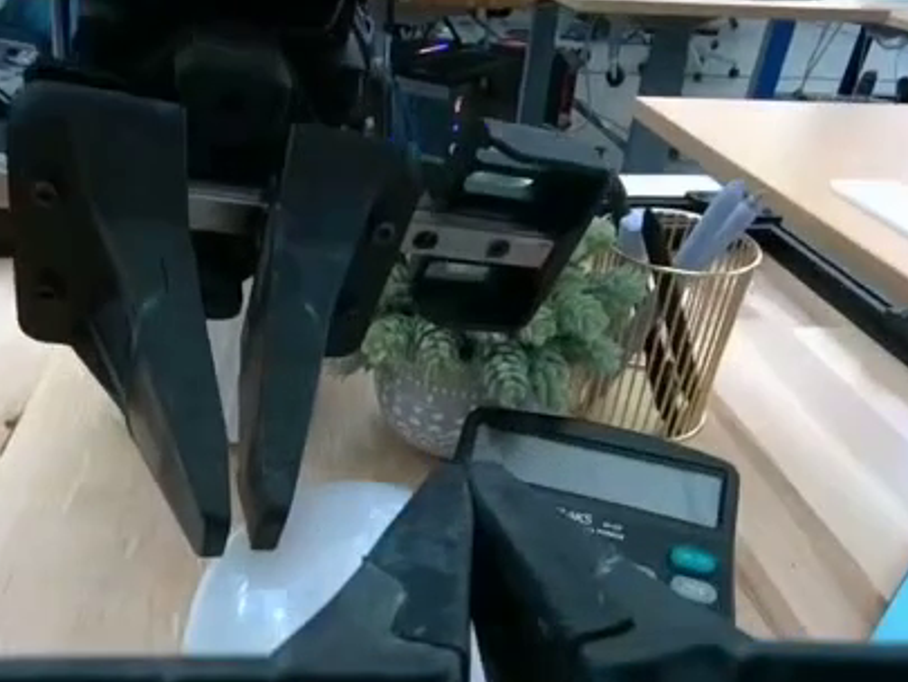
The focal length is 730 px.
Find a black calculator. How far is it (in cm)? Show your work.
Location: (631, 485)
Edges: (474, 414), (734, 544)
Size in the image = sqrt((734 - 474)^2 + (544 - 414)^2) = 291 px
True size ≈ 11.6 cm
Distance = focal length * true size / size in the image = 730 * 11.6 / 291 = 29.1 cm
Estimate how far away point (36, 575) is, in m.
0.296
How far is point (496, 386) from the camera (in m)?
0.294
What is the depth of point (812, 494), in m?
0.353
